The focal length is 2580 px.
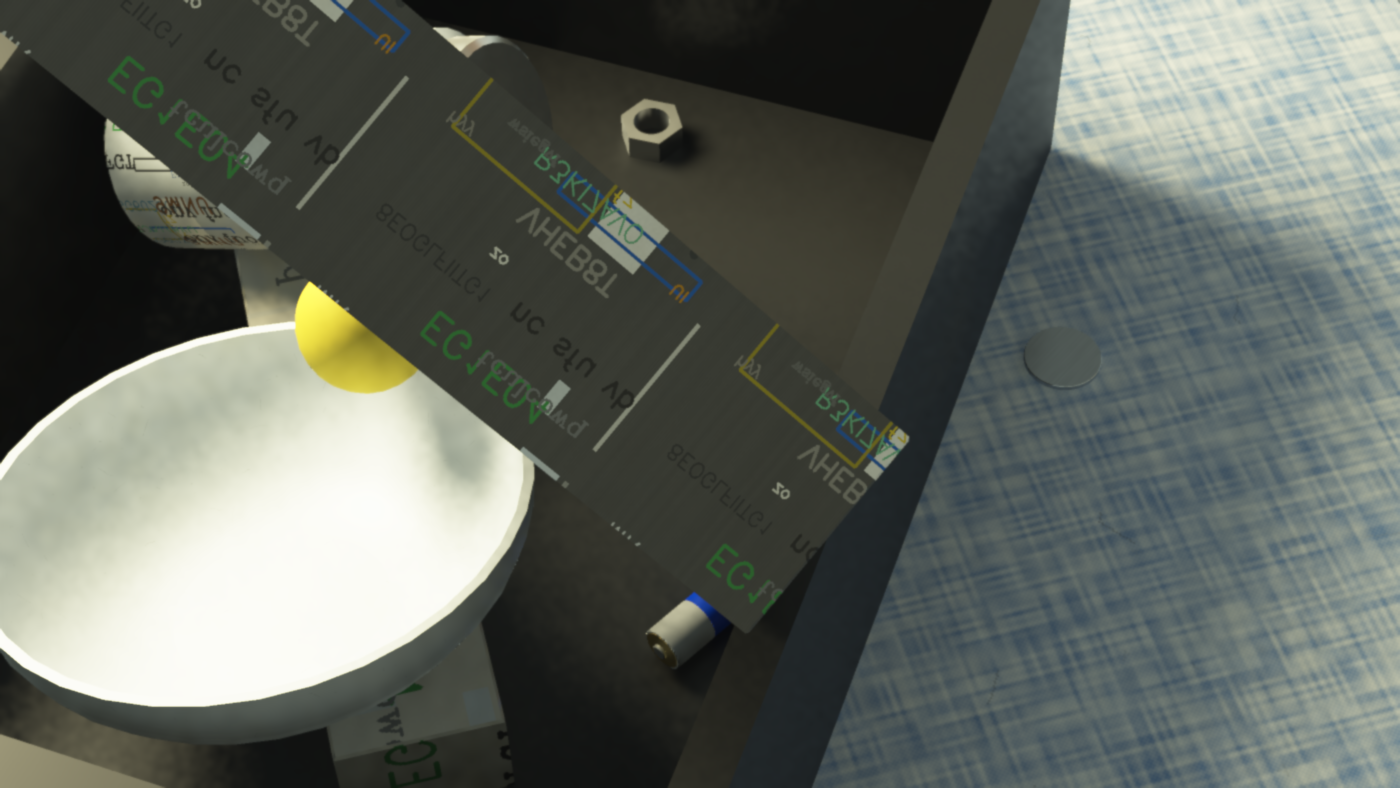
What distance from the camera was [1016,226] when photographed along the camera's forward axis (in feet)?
2.864

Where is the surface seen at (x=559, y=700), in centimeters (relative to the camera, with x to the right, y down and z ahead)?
(-4.2, 9.1, 77.1)

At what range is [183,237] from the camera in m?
0.813

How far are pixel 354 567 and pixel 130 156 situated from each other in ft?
0.506

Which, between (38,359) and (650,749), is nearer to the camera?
(650,749)

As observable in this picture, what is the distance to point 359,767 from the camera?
0.724 m

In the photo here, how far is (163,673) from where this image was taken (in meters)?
0.718

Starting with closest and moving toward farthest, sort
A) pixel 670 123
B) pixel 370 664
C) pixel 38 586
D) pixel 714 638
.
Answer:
pixel 370 664 < pixel 38 586 < pixel 714 638 < pixel 670 123

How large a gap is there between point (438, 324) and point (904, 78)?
1.214 feet

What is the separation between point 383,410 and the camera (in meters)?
0.768

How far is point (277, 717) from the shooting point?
0.655 metres

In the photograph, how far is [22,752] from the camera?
2.062 feet

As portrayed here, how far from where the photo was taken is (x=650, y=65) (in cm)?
92.9

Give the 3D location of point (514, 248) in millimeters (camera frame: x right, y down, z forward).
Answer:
(-40, -31, 555)

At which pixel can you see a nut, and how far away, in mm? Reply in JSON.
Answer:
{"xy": [652, 142], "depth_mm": 897}

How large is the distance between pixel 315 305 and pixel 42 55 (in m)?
0.207

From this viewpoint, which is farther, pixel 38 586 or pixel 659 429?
pixel 38 586

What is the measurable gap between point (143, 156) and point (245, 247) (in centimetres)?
4.3
